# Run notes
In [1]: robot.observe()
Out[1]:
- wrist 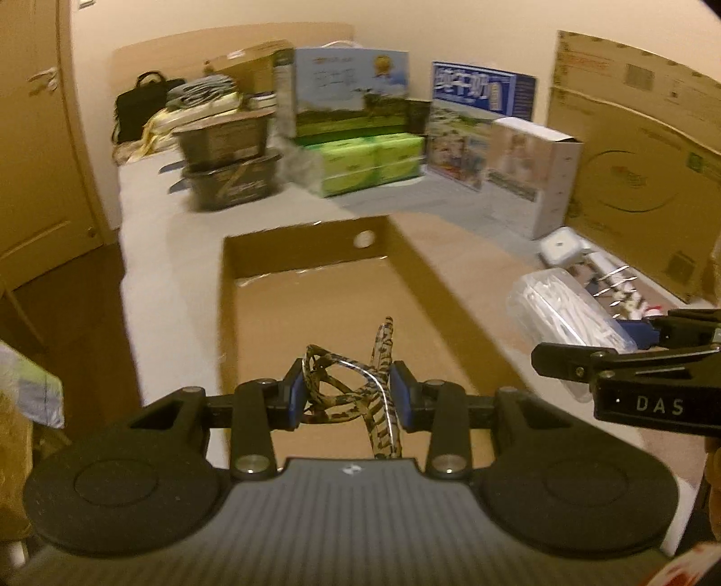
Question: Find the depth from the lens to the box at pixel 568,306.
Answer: That's 18.1 cm.

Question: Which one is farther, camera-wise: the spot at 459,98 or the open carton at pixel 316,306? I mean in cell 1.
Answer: I'd go with the spot at 459,98.

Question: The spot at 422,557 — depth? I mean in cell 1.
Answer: Estimated at 3.7 cm.

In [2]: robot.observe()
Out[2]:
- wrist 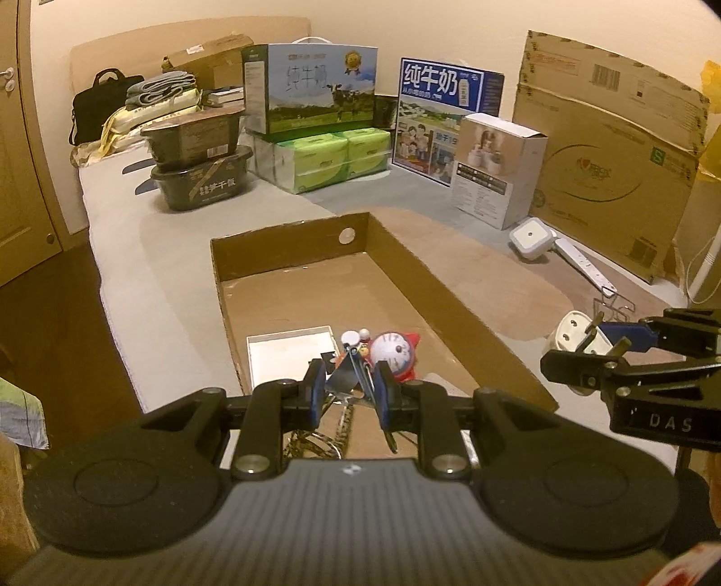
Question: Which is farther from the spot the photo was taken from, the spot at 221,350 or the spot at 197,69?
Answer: The spot at 197,69, it's more distant.

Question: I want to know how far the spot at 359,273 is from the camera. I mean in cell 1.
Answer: Maybe 43.5 cm.

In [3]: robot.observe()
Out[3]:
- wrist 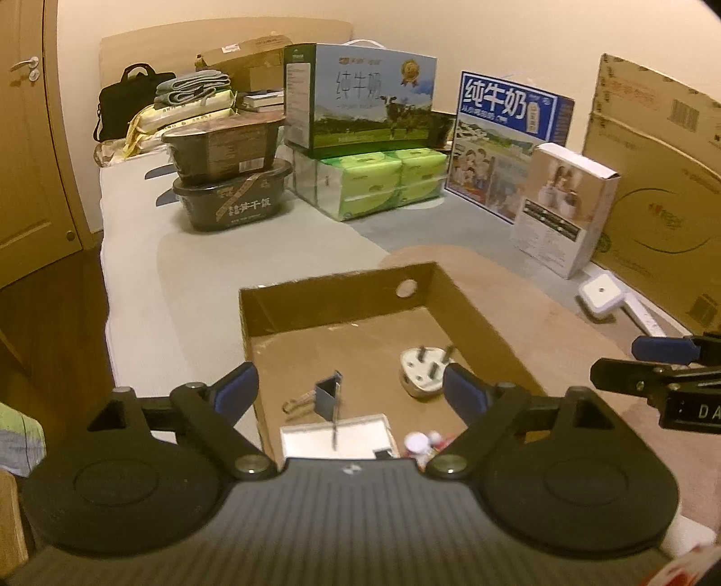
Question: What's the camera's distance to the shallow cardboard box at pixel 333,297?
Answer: Roughly 34.0 cm from the viewpoint.

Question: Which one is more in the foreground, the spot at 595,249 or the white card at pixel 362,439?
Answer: Closer: the white card at pixel 362,439

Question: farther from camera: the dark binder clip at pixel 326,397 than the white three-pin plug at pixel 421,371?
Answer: No.

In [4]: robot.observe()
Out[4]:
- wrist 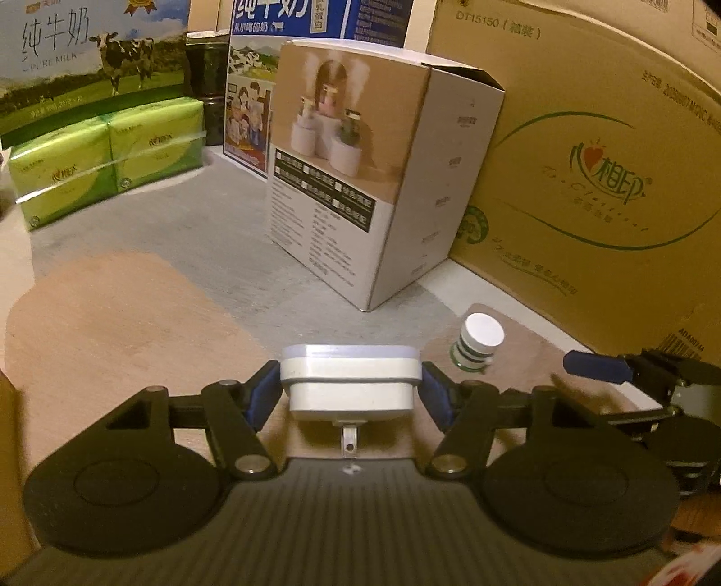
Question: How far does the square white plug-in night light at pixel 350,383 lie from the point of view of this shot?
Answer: 13.1 cm, roughly.

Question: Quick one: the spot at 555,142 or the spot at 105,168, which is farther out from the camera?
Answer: The spot at 105,168 sits farther back.

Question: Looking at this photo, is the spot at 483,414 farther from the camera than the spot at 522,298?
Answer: No.

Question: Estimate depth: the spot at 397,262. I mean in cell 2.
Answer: I'd estimate 40.6 cm.

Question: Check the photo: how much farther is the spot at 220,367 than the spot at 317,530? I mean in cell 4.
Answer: It's 15.4 cm deeper.

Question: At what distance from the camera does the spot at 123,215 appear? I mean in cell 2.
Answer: That's 56.2 cm.

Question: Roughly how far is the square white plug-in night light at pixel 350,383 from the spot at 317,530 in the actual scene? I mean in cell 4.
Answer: Best guess: 8.7 cm.

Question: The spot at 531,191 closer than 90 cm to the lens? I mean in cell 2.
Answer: Yes.

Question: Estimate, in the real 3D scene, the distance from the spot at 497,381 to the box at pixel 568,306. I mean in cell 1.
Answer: About 10.0 cm, straight-line.

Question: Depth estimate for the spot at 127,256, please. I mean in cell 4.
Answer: The spot at 127,256 sits about 25.4 cm away.

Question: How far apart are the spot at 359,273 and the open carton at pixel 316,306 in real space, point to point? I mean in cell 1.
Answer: Best guess: 8.4 cm.

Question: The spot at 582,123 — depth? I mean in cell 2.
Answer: Looks like 46.2 cm.

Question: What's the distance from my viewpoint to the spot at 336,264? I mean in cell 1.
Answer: Close to 44.8 cm.

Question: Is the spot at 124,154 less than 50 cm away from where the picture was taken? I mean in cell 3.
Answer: No.

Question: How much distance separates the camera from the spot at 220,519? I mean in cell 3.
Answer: That's 4.3 cm.

